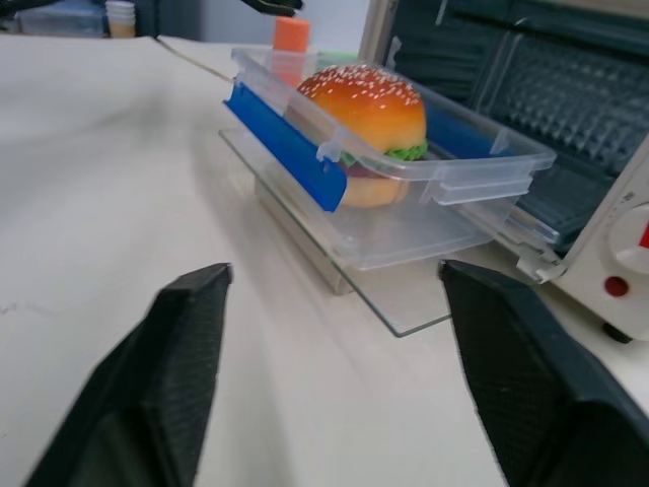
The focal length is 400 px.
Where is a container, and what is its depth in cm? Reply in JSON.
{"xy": [472, 179], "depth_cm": 20.5}
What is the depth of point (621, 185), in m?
0.226
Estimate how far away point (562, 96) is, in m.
0.394
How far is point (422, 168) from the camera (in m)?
0.180
